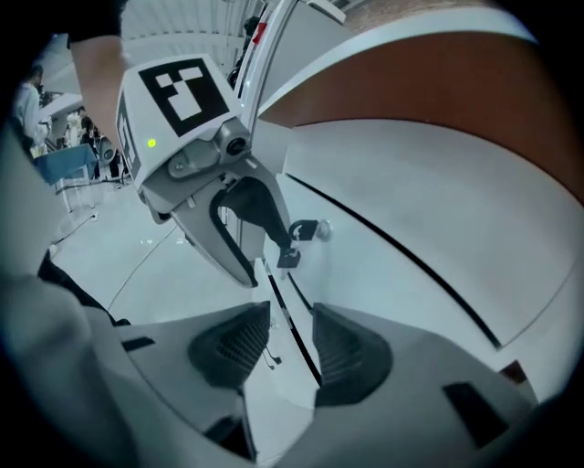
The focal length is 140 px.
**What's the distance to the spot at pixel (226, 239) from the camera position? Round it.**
4 inches

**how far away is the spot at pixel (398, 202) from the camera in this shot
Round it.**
3 inches

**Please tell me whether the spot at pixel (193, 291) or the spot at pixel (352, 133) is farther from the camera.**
the spot at pixel (193, 291)

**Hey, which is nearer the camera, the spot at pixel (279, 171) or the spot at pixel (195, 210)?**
the spot at pixel (195, 210)

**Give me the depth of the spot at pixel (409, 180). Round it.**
3 inches

